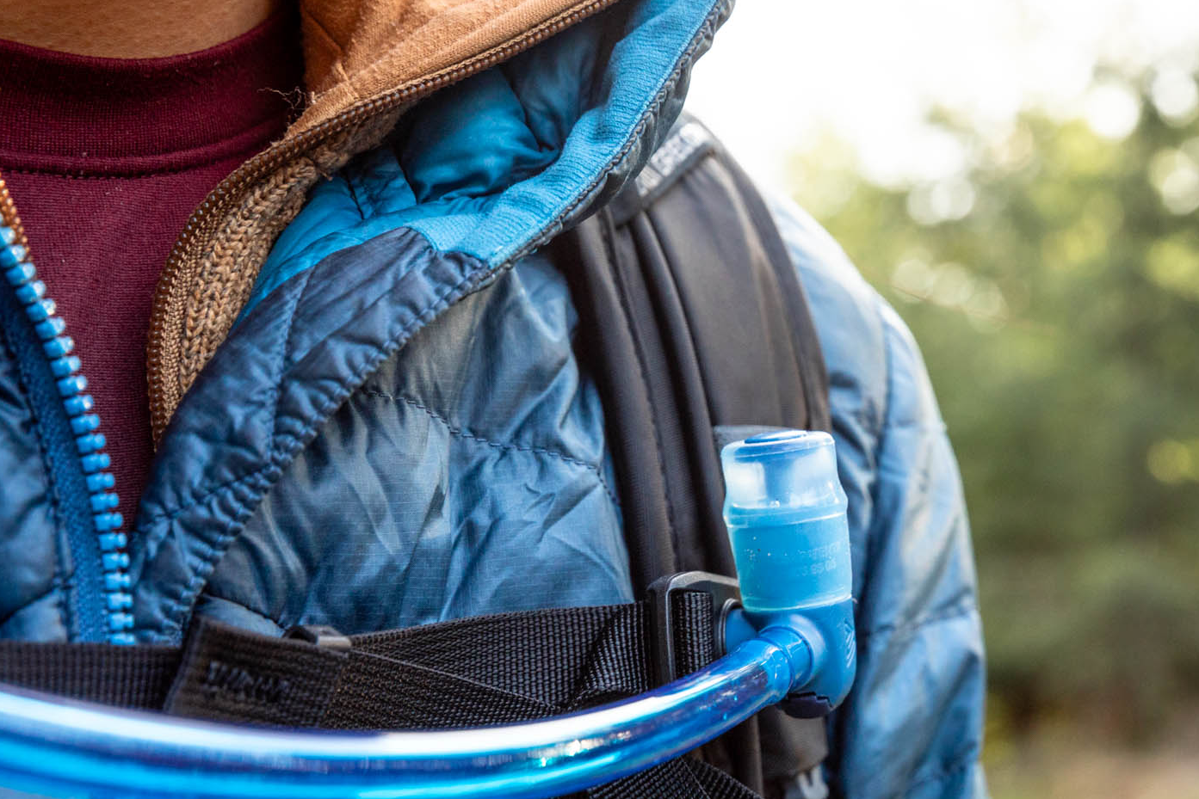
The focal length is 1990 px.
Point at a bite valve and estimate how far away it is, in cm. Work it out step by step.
Pixel: (794, 553)
Edges: (768, 433), (828, 708)
Size in pixels = sqrt((828 - 768)^2 + (708 - 433)^2) = 281 px
True size: about 7.7 cm
Distance from the camera = focal length * true size / size in pixels = 1990 * 7.7 / 281 = 54.5 cm
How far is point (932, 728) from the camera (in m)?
0.676
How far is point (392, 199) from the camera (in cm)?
57.1
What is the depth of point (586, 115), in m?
0.572
